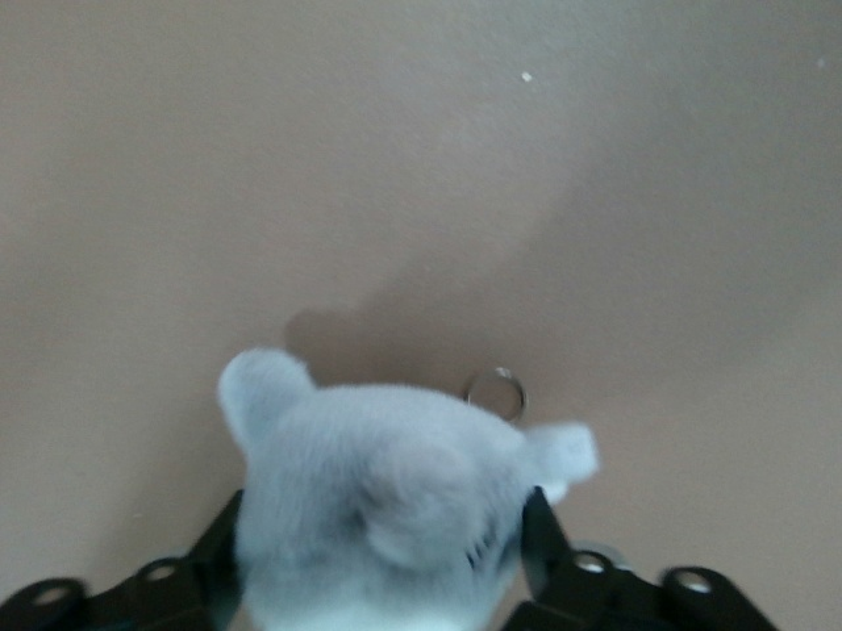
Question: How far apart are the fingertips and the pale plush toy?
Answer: Approx. 4.3 cm

